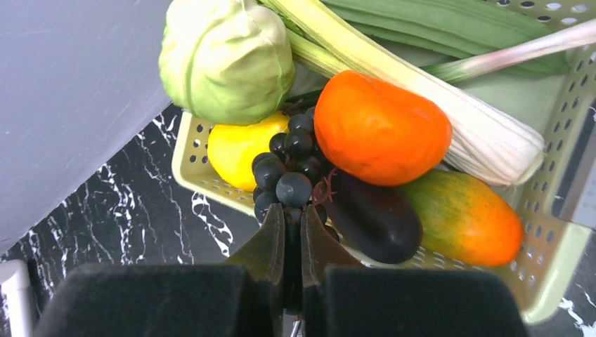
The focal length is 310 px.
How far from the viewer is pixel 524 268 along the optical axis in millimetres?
195

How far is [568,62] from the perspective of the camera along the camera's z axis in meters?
0.222

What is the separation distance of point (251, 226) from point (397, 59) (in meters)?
0.226

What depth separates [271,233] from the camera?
10.3 cm

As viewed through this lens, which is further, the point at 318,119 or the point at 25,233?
the point at 25,233

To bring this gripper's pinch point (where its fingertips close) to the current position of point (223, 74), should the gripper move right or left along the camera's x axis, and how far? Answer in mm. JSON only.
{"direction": "left", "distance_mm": 44}

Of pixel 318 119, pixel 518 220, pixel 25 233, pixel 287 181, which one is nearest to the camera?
pixel 287 181

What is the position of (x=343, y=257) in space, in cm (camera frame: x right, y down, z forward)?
(1.2, 2.4, 8.4)

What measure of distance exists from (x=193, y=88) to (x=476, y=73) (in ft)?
0.656

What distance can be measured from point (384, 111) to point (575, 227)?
0.410 ft

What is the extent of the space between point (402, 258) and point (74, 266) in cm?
50.3

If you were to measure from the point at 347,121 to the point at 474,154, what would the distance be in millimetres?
112

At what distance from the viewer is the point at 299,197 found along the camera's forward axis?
0.144m

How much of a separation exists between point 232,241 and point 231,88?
0.695 feet

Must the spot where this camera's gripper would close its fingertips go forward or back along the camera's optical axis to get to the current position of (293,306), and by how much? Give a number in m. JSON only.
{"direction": "back", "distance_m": 0.054}

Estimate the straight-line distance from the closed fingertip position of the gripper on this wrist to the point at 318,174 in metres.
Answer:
0.034

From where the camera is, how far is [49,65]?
0.277m

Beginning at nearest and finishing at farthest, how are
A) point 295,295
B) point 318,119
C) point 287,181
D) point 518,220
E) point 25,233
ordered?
point 295,295, point 287,181, point 318,119, point 518,220, point 25,233

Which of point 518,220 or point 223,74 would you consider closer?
point 223,74

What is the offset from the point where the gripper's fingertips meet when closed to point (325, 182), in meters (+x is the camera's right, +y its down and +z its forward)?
(0.018, -0.013, 0.035)

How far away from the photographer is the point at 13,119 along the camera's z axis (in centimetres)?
30.8

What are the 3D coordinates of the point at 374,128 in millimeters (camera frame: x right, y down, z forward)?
(40, -22, 159)

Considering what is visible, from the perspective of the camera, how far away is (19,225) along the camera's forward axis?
1.587 feet

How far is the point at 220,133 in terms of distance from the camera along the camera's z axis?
0.269 meters

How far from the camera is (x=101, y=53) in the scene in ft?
0.968

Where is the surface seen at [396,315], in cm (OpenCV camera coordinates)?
(1.0, 1.4, 3.0)
